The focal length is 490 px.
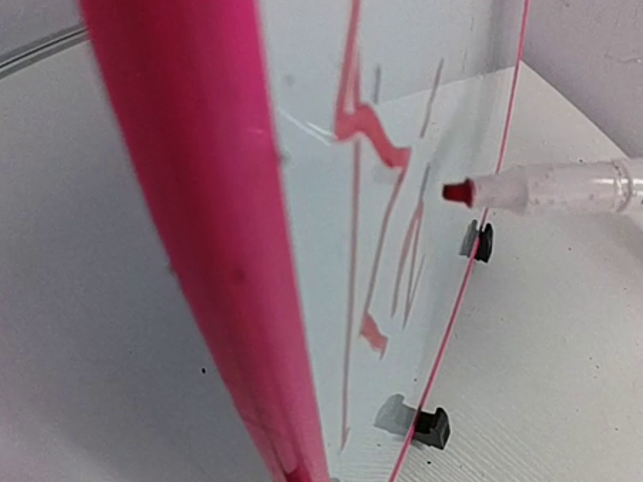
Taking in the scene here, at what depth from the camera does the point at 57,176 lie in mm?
288

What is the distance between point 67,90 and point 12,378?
8.87 inches

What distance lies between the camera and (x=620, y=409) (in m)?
0.337

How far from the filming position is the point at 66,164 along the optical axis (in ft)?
0.967

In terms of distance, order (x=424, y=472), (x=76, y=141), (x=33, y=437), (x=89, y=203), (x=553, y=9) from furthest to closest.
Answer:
(x=553, y=9) → (x=76, y=141) → (x=89, y=203) → (x=424, y=472) → (x=33, y=437)

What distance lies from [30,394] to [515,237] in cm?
38.2

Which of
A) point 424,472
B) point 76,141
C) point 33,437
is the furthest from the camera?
point 76,141

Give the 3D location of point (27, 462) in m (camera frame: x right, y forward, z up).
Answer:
(-0.146, 0.193, -0.109)

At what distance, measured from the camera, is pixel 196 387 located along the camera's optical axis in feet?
0.809

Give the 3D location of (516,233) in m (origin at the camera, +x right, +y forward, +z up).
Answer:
(0.173, 0.406, 0.008)

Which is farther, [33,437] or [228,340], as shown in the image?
[33,437]

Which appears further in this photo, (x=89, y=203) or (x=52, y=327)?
(x=89, y=203)

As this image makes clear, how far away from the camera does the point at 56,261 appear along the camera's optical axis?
0.257 metres

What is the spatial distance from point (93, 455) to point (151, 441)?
0.032 m

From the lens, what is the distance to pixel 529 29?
61.9 cm

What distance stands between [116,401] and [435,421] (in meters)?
0.174

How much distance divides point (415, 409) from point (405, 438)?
0.021 meters

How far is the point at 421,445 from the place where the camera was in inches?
10.59

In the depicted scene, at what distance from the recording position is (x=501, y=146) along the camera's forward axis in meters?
0.477

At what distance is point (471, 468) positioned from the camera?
0.270 meters

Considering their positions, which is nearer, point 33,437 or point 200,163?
point 200,163

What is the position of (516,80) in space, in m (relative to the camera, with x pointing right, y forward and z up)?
(0.260, 0.590, 0.215)

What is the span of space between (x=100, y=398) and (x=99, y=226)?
108 millimetres
